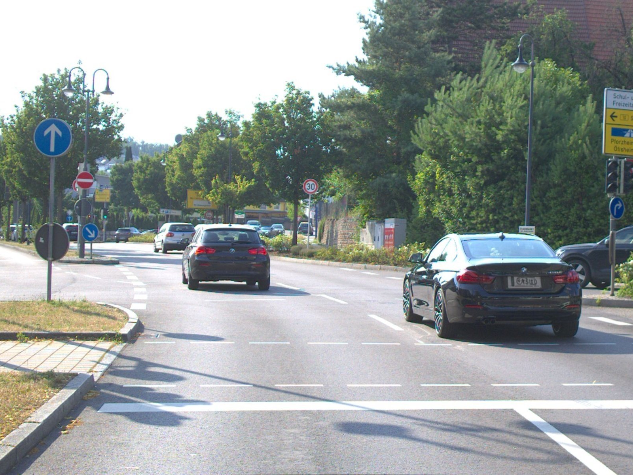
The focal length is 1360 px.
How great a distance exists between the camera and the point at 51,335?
1630 centimetres

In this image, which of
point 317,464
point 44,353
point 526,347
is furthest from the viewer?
point 526,347

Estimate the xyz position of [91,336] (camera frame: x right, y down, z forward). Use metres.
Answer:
(-2.70, 1.18, 16.32)

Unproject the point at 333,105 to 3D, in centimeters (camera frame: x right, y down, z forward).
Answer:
(84, -653, 6720)

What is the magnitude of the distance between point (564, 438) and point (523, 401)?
181 cm

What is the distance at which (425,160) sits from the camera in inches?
2135

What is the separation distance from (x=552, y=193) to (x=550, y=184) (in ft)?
1.05

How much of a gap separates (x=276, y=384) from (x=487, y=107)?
3407 centimetres

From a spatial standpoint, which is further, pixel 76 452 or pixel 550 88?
pixel 550 88

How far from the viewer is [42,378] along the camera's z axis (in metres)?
11.6

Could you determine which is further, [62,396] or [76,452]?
[62,396]

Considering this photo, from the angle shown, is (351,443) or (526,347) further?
(526,347)

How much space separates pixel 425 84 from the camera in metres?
56.0

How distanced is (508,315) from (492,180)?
28.0m

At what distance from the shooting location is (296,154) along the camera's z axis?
54477mm

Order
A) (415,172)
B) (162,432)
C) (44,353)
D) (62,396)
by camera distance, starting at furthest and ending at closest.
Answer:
(415,172), (44,353), (62,396), (162,432)

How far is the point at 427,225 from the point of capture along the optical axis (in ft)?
162

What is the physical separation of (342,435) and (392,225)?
44.0m

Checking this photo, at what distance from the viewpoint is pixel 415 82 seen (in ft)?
183

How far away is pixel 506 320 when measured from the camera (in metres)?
16.6

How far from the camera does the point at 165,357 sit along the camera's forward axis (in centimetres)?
1479

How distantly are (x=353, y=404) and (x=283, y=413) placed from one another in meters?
0.71

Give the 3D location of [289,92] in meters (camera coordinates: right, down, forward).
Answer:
(-1.18, -6.16, 57.97)
